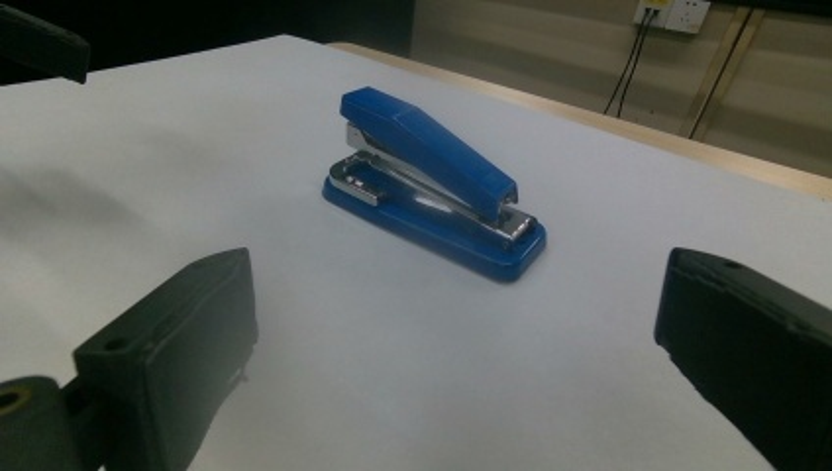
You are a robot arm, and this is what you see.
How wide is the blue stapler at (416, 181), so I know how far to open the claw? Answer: approximately 5.8 cm
